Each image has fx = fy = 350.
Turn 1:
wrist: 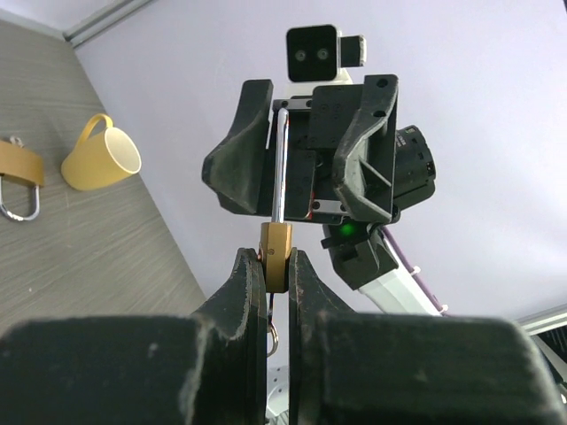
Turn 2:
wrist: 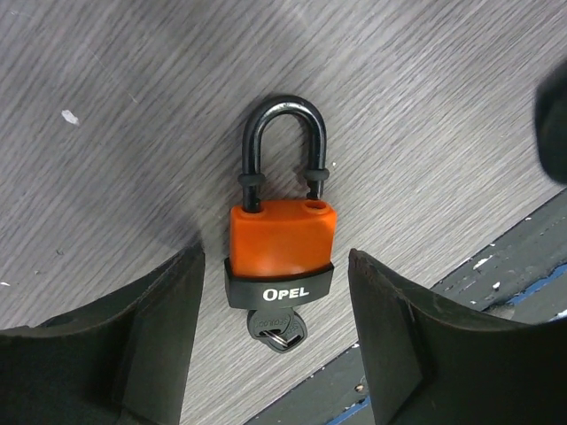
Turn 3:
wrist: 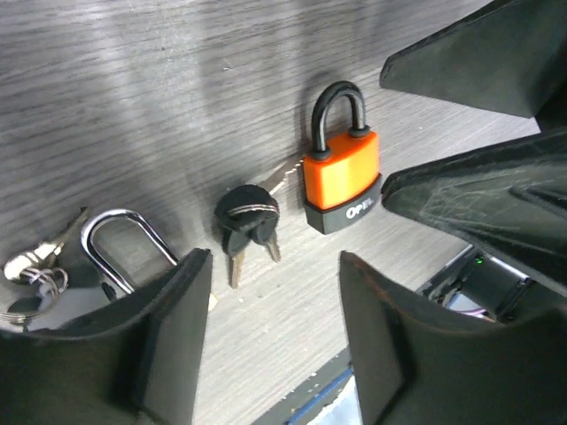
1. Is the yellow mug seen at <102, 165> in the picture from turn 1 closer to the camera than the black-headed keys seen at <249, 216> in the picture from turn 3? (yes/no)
No
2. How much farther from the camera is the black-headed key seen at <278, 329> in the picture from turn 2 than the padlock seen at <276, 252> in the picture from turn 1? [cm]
4.1 cm
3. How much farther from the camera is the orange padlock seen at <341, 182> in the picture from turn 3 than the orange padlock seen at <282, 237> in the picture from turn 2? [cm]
3.3 cm
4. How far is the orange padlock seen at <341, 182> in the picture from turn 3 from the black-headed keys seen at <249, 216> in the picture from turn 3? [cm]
Approx. 5.2 cm
